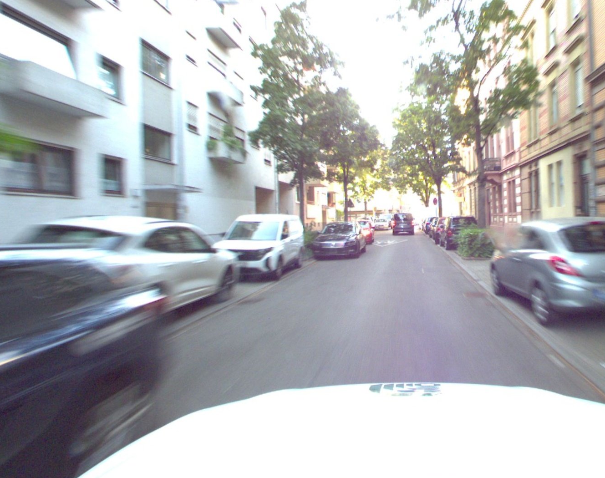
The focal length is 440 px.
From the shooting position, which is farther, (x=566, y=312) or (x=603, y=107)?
(x=603, y=107)

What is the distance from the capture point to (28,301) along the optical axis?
9.03ft

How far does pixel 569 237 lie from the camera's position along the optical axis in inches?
210

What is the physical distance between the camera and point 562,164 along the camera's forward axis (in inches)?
636

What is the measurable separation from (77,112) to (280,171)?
46.1 ft

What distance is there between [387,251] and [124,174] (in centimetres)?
1102

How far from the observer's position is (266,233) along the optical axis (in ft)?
47.1

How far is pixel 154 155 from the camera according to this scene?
16.6m

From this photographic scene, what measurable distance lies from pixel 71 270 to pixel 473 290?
791 cm

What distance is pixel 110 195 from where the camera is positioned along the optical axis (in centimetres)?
1424

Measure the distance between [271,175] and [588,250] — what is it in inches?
981

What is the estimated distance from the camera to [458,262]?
1423 centimetres

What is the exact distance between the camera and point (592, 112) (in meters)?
13.1

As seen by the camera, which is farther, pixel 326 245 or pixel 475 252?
pixel 326 245

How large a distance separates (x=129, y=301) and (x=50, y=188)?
1003cm

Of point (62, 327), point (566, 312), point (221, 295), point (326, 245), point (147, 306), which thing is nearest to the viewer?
point (62, 327)

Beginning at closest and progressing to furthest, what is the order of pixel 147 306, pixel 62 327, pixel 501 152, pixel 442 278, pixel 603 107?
pixel 62 327, pixel 147 306, pixel 442 278, pixel 603 107, pixel 501 152

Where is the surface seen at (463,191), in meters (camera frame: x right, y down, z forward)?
(17.77, -5.13, 45.76)

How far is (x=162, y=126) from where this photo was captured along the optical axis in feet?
55.0

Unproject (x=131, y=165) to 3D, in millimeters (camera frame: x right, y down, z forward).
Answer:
(-5005, -2297, 15034)

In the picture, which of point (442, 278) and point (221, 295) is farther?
point (442, 278)

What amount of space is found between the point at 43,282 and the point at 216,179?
724 inches

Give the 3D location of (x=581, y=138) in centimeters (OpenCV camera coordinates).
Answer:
(998, -354, 1390)
